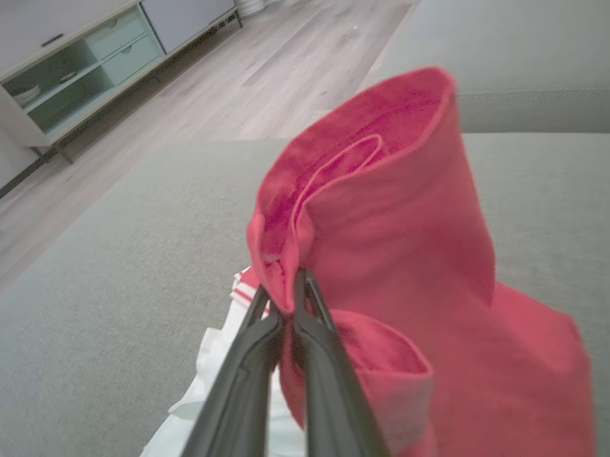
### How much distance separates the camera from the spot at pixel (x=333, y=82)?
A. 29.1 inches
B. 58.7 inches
B. 58.7 inches

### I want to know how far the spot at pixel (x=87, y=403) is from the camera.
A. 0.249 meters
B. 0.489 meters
A. 0.249 meters

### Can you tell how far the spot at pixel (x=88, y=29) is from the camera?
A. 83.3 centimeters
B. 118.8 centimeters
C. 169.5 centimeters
C. 169.5 centimeters

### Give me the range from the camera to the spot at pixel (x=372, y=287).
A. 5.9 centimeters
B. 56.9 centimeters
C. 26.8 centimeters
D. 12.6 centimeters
D. 12.6 centimeters

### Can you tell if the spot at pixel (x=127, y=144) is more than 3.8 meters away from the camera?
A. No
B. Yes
A. No

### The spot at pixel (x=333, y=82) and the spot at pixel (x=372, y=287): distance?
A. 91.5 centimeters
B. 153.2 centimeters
B. 153.2 centimeters

